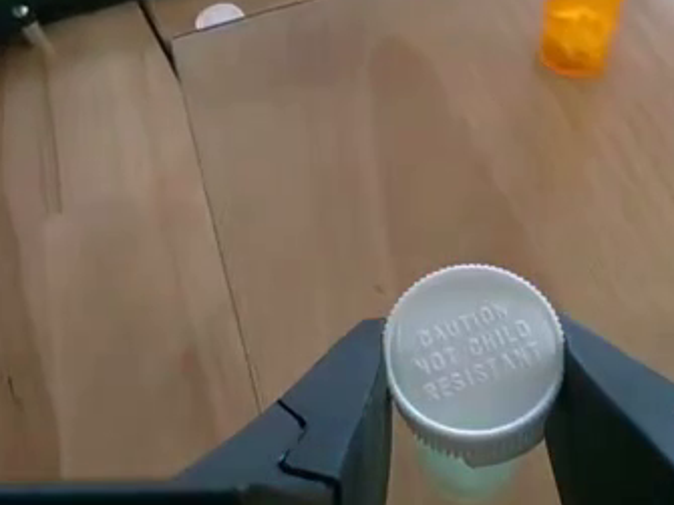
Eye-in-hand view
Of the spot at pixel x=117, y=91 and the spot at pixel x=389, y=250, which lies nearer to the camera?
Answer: The spot at pixel x=389, y=250
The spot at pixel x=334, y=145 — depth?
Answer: 0.20 metres
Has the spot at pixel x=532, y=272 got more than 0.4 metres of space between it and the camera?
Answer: No
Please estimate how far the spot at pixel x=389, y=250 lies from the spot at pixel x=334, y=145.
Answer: 0.04 metres
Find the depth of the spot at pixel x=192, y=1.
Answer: 0.47 metres
